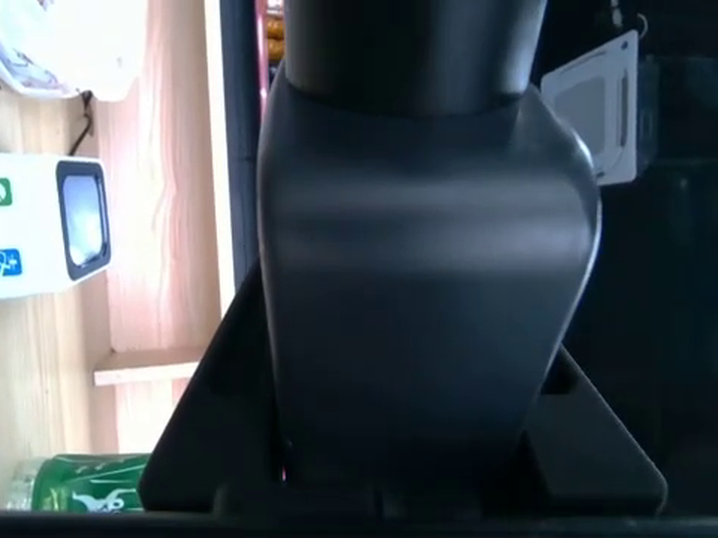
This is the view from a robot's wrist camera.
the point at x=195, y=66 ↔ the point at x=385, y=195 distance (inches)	30
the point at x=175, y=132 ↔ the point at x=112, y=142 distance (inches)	3
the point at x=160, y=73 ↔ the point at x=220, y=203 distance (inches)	9
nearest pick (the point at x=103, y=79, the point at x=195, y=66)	point at x=103, y=79
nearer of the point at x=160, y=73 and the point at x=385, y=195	point at x=385, y=195
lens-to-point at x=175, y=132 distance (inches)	28
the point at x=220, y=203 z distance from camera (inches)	25
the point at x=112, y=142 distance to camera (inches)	27
